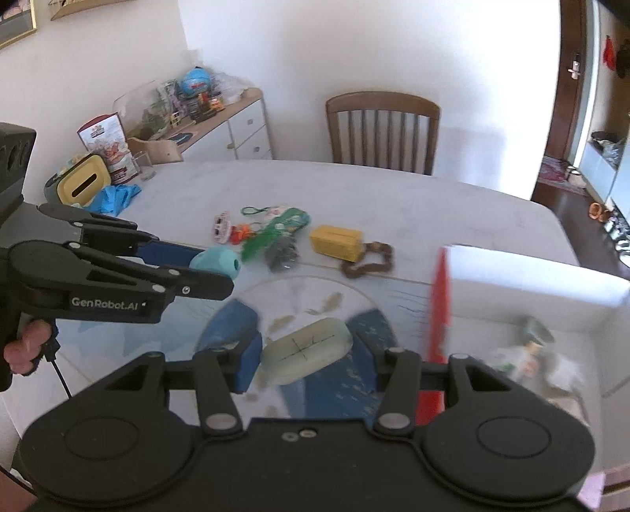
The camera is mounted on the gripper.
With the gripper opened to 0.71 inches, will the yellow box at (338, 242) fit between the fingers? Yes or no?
no
